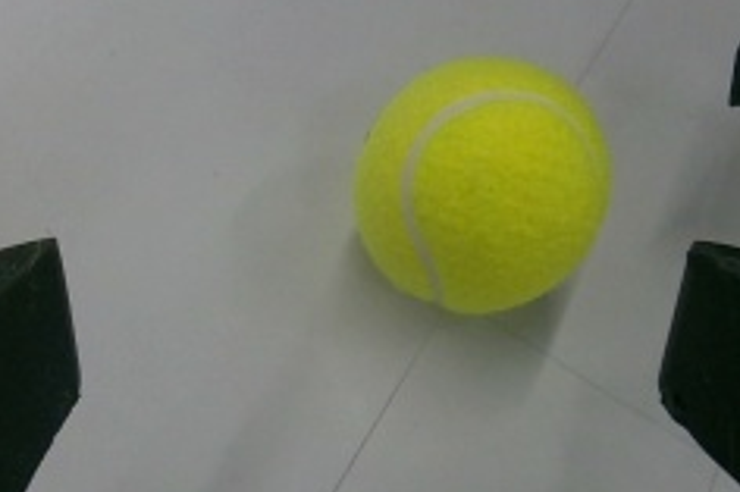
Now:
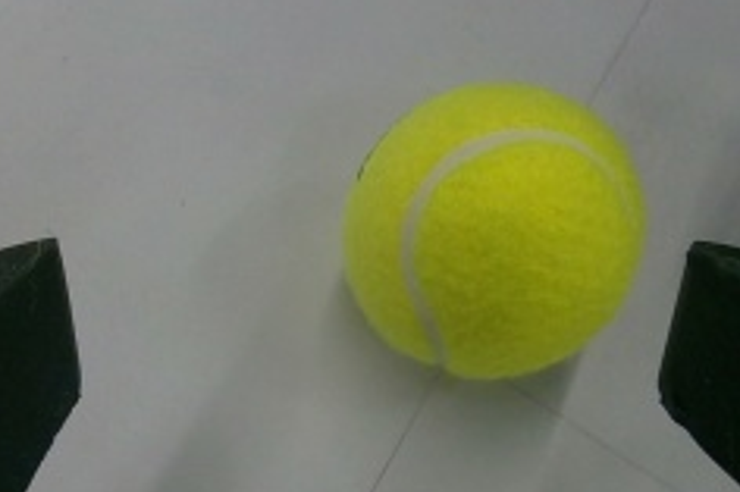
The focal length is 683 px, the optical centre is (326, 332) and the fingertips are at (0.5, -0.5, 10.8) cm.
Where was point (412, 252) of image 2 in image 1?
[410, 194]
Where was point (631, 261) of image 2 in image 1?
[598, 204]
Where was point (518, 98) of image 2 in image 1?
[499, 66]
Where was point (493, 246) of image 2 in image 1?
[477, 185]
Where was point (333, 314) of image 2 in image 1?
[346, 264]
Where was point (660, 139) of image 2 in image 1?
[640, 121]
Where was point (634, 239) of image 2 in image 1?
[600, 184]
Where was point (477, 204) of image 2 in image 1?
[463, 151]
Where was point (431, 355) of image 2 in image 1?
[428, 289]
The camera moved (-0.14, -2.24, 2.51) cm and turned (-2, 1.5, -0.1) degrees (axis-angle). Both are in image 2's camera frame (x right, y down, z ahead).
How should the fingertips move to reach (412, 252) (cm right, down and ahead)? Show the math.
In image 1: (410, 194)
Lens distortion: small
Corrected for the turn = (410, 194) rotated by (2, -1.5, 0.1) degrees = (393, 170)
Disparity in y = 170 - 252 = -82 px
Pixels from centre = 170 - 332 = -162 px
Depth = (focal length * move down - pixels from centre * move ahead) / disparity = (683 * (-2.24) - (-162) * 2.51) / (-82) = (-1529.92 - (-406.62)) / (-82) = -1123.3 / (-82) = 13.7 cm
Right of the camera = (x - centre x) * depth / focal length = (412 - 326) * 13.7 / 683 = 1.7 cm
Down from the camera = (y - centre y) * depth / focal length = (252 - 332) * 13.7 / 683 = -1.6 cm
From the fingertips = (right, down, depth) - fingertips = (1.7, -1.6, 13.7) - (0.5, -0.5, 10.8) = (1.2, -1.1, 2.9) cm
If I closed now, would that point be between the fingertips? no
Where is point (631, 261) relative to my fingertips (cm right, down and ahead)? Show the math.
In image 1: (598, 204)
Lens distortion: small
Corrected for the turn = (598, 204) rotated by (2, -1.5, 0.1) degrees = (580, 181)
Disparity in y = 181 - 261 = -80 px
Pixels from centre = 181 - 332 = -151 px
Depth = (focal length * move down - pixels from centre * move ahead) / disparity = (683 * (-2.24) - (-151) * 2.51) / (-80) = (-1529.92 - (-379.01)) / (-80) = -1150.91 / (-80) = 14.4 cm
Right of the camera = (x - centre x) * depth / focal length = (631 - 326) * 14.4 / 683 = 6.4 cm
Down from the camera = (y - centre y) * depth / focal length = (261 - 332) * 14.4 / 683 = -1.5 cm
From the fingertips = (right, down, depth) - fingertips = (6.4, -1.5, 14.4) - (0.5, -0.5, 10.8) = (5.9, -1.0, 3.6) cm
If I closed now, would that point be between the fingertips? no
